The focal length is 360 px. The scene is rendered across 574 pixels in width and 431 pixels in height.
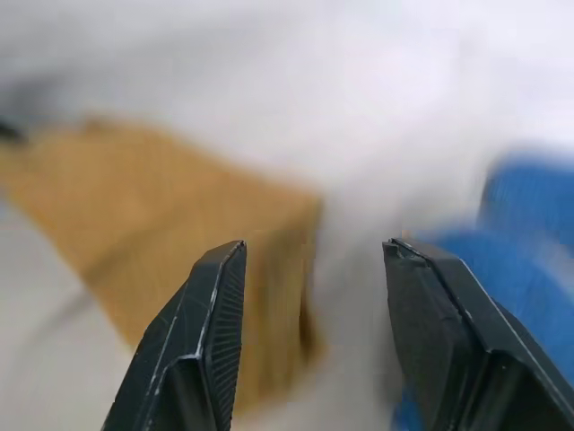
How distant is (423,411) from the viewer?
0.230ft

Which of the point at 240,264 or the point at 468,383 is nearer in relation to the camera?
the point at 468,383

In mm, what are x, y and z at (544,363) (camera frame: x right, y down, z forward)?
(43, 24, 57)

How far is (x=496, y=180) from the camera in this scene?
0.525 ft

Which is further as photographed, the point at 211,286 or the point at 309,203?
the point at 309,203

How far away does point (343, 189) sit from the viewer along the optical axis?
165 millimetres

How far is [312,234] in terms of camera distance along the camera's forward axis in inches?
5.96

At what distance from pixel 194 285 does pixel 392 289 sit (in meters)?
0.053

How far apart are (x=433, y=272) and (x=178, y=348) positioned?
0.053 m

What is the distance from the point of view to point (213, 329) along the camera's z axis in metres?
0.066

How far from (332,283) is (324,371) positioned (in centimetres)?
3.4

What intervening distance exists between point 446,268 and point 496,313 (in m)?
0.013

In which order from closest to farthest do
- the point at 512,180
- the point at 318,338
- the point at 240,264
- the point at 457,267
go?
the point at 457,267
the point at 240,264
the point at 318,338
the point at 512,180

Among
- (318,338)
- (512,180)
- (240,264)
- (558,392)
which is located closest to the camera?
(558,392)

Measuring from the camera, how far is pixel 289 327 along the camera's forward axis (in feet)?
0.418

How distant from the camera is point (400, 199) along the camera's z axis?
6.33 inches

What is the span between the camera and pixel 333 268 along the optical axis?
0.142 m

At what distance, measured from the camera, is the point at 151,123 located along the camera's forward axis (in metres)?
0.191

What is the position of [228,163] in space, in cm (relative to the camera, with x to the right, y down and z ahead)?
(-2.7, -2.6, 17.4)

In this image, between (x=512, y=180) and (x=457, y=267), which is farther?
(x=512, y=180)

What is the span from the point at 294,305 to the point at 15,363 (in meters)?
0.106

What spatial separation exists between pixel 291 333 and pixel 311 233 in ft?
0.145

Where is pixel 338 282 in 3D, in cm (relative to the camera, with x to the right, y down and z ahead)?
(2.2, 2.6, 13.8)
